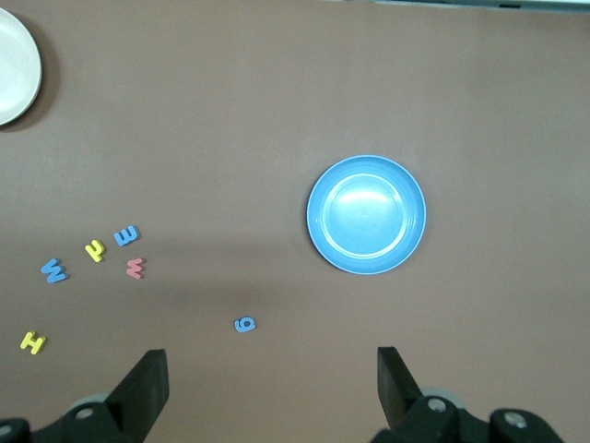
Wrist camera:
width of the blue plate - 7.7 inches
